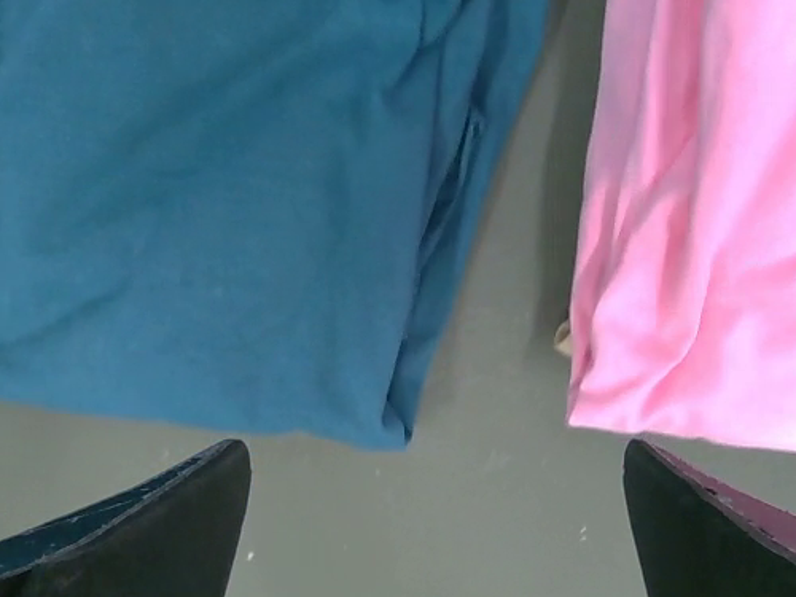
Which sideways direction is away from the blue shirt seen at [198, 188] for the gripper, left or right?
right

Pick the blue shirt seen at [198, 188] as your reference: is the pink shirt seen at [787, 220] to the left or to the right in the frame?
right

